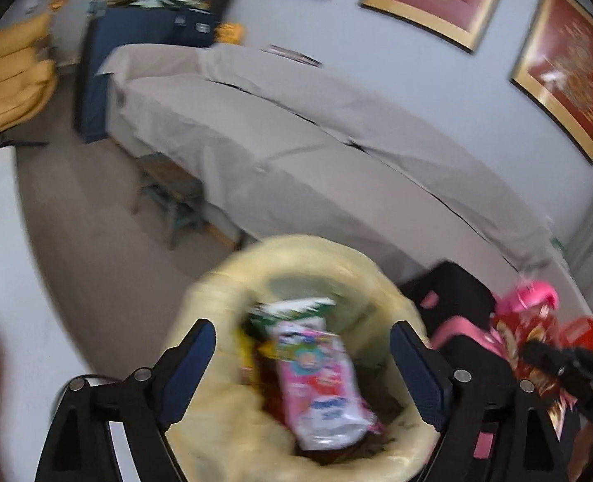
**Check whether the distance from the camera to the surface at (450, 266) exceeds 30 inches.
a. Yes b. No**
b

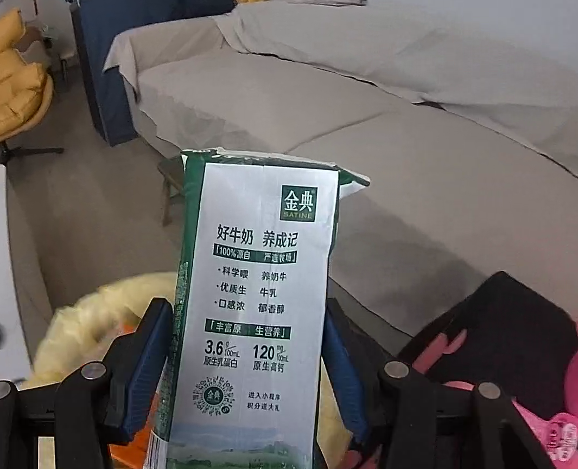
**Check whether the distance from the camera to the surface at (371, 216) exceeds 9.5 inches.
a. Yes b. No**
a

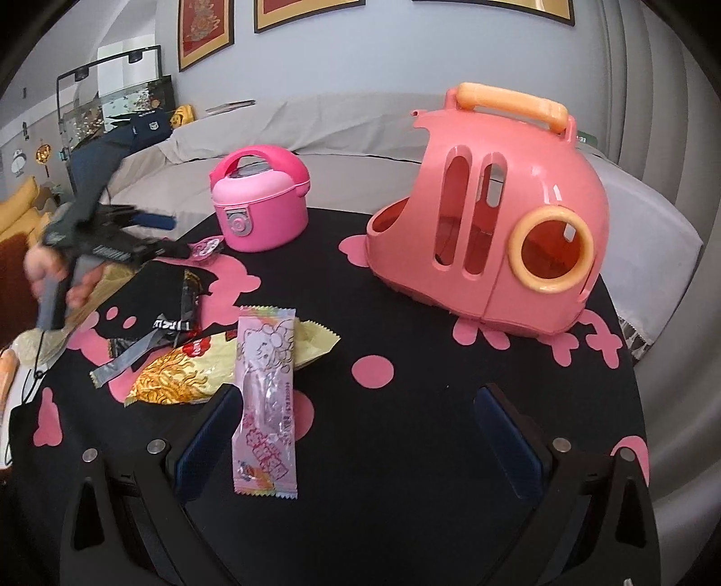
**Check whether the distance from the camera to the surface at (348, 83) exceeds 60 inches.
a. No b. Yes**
a

